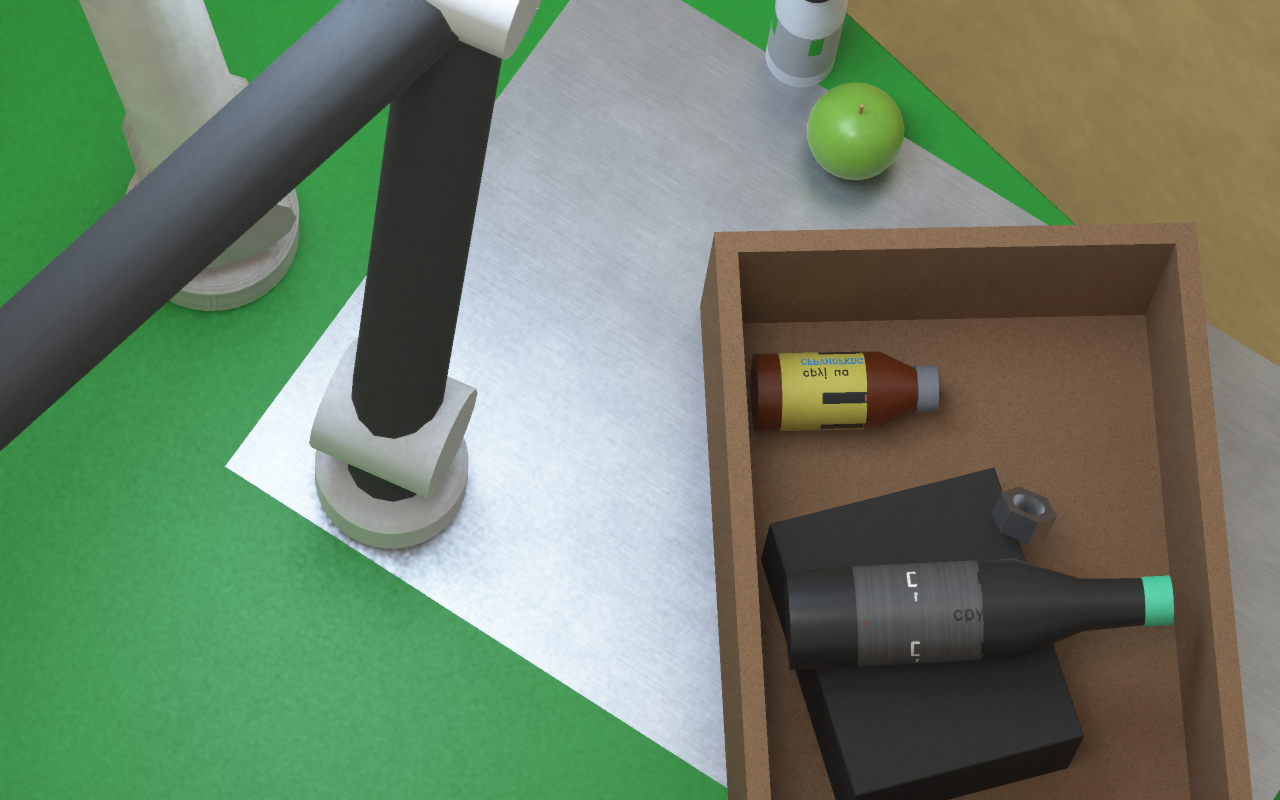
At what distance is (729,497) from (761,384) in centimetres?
12.2

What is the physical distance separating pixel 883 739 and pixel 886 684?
35mm

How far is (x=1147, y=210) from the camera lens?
12.292 ft

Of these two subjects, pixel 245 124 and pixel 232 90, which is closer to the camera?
pixel 245 124

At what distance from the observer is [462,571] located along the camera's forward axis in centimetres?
295.0

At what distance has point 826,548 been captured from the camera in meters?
2.895

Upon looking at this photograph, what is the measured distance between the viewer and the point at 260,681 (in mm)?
2916

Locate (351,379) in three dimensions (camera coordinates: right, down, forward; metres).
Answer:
(-0.173, -0.012, 2.839)

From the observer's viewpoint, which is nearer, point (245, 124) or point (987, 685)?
point (245, 124)

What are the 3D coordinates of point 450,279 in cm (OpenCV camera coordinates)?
(-10.7, -6.8, 268.2)

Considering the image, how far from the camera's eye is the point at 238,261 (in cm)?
297.9

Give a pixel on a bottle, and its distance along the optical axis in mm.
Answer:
(954, 611), 2820 mm

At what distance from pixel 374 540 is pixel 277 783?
0.538ft

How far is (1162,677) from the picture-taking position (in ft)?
9.679

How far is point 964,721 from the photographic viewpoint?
2.861 meters

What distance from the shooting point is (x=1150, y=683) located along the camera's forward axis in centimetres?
294.8

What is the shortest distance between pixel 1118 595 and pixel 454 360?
0.459 m

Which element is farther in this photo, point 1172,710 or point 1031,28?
point 1031,28
